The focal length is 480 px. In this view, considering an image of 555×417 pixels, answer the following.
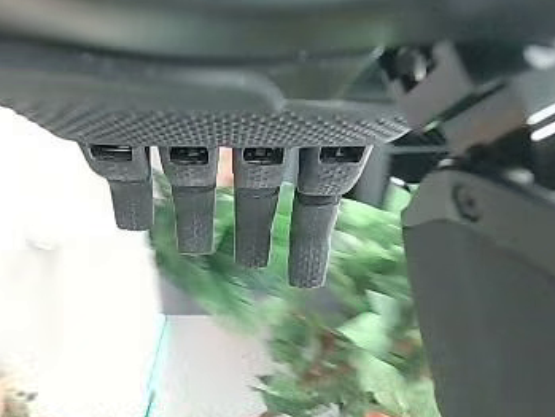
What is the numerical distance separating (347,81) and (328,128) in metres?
0.015

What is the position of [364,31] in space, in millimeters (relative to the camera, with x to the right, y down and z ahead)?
(8, -17, 54)

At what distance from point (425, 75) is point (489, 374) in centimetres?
4.3

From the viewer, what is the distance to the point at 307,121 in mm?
74

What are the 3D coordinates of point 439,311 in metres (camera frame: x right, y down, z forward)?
(0.025, 0.016, 0.076)

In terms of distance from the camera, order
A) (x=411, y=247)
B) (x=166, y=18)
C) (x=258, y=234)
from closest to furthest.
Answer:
(x=166, y=18)
(x=411, y=247)
(x=258, y=234)

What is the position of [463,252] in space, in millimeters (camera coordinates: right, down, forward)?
(25, 6, 69)

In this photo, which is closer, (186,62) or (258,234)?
(186,62)

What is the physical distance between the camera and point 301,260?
166 millimetres

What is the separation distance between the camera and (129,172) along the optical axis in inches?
5.01

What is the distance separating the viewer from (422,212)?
73 millimetres

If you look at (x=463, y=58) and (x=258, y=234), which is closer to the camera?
(x=463, y=58)

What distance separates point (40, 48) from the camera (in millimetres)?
53

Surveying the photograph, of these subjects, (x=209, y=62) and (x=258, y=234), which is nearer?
(x=209, y=62)

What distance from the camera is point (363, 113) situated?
0.231ft

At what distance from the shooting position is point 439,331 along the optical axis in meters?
0.078

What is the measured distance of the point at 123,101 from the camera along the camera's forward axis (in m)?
0.064

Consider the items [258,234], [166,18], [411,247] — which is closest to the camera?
[166,18]

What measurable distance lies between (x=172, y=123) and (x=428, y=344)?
0.056 metres

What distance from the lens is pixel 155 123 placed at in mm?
77

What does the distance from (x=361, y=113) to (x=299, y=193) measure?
0.263 ft
